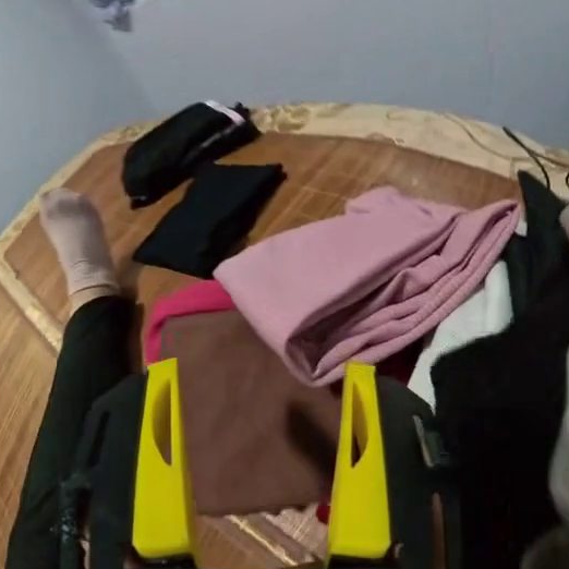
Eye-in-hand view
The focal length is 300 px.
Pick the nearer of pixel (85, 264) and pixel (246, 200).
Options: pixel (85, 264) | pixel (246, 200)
pixel (85, 264)
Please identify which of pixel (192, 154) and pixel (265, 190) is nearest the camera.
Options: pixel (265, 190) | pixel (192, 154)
pixel (265, 190)
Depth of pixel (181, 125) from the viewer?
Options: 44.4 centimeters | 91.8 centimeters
91.8 centimeters
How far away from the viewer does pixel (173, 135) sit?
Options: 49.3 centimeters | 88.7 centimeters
88.7 centimeters
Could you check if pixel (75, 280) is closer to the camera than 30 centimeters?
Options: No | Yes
No
